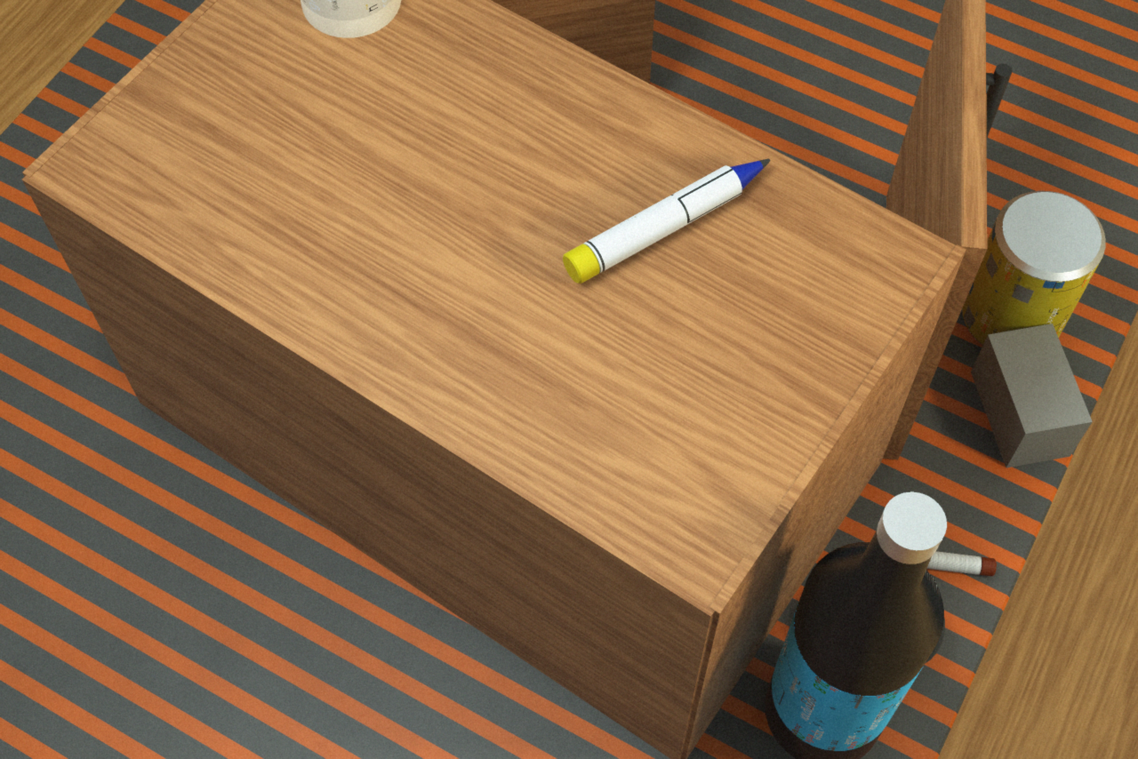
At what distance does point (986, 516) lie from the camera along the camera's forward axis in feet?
3.44

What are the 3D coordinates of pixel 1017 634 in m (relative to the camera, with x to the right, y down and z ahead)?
(0.519, 0.295, 1.769)

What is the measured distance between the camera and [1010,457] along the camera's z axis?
41.57 inches

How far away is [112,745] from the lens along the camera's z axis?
97.5cm

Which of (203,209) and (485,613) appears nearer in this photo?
(203,209)

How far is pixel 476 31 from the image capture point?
912mm

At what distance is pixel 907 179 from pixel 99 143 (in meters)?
0.55

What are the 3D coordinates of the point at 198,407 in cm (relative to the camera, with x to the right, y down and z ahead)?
(-24.4, 1.8, 100.7)

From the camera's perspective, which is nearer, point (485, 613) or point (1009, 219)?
point (485, 613)

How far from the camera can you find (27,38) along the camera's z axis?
7.252ft

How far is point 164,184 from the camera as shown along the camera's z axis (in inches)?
33.80

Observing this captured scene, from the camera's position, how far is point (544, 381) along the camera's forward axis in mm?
796

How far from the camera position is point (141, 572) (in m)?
1.03

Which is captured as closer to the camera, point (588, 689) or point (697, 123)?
point (697, 123)

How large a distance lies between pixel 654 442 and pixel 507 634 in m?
0.25

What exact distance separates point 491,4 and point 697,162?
0.17 metres

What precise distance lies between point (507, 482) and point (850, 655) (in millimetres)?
204
